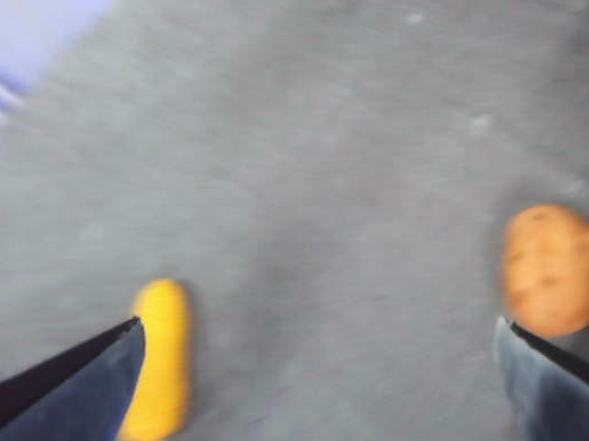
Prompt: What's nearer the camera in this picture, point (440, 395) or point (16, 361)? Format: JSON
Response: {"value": "point (440, 395)"}

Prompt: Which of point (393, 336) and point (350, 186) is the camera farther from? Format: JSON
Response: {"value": "point (350, 186)"}

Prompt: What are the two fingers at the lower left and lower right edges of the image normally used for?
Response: Grasping and holding objects

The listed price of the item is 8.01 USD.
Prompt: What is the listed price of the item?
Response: The listed price of the item is 8.01 USD.

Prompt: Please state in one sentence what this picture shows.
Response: The picture shows a rounded orange object with dark spots and an elongated yellow object on a grey surface, with two gripper fingers at the lower edges and part of a pale blue object in the upper left corner.

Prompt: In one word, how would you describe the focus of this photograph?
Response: Blurry

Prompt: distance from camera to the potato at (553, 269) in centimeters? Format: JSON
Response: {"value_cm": 32.1}

